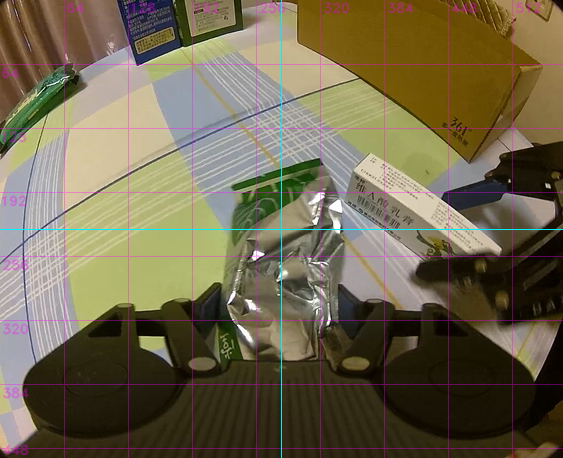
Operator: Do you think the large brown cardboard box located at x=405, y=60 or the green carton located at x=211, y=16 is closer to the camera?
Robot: the large brown cardboard box
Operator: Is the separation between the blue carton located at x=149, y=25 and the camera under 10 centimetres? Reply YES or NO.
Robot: NO
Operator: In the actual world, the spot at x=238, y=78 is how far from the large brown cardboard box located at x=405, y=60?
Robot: 21.3 centimetres
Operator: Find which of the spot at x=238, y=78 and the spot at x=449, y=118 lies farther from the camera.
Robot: the spot at x=238, y=78
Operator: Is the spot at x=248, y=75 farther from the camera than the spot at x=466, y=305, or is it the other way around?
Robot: the spot at x=248, y=75
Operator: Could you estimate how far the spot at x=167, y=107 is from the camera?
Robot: 28.2 centimetres
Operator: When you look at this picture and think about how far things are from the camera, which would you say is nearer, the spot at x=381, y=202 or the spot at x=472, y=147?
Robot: the spot at x=381, y=202
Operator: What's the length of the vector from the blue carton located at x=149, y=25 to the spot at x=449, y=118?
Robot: 47.2 centimetres
